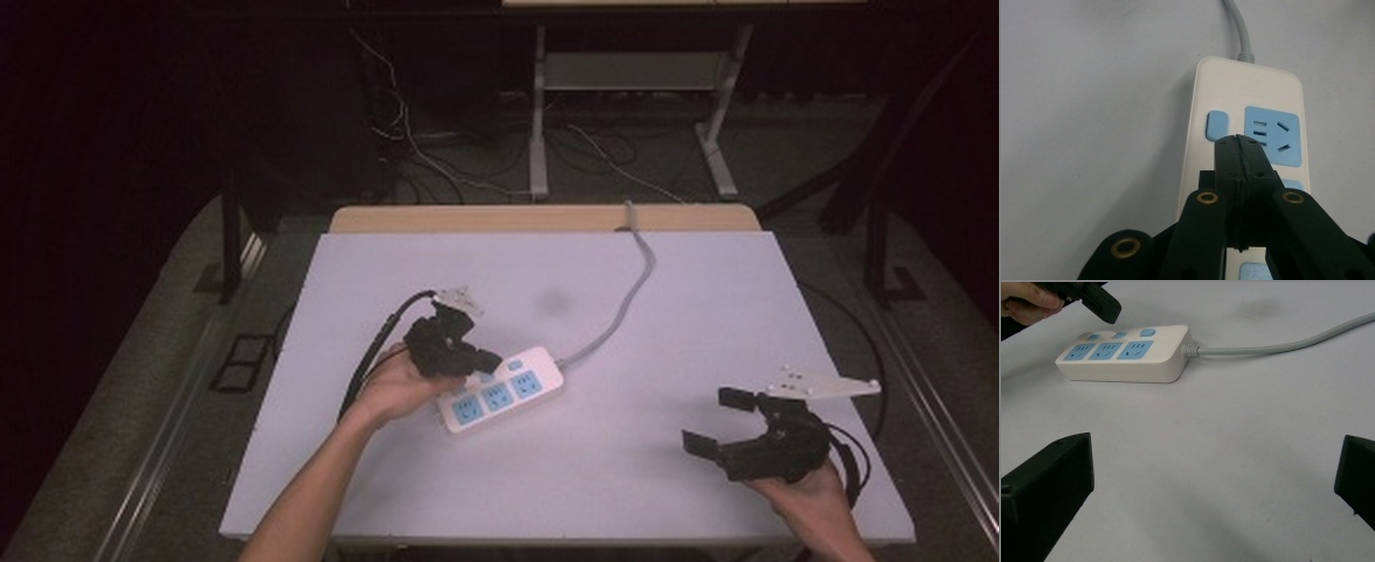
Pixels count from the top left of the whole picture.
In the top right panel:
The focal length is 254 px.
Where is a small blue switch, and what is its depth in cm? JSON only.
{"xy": [1217, 124], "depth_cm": 14.0}
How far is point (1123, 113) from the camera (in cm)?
16.4
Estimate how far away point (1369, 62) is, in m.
0.229
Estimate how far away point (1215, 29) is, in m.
0.209
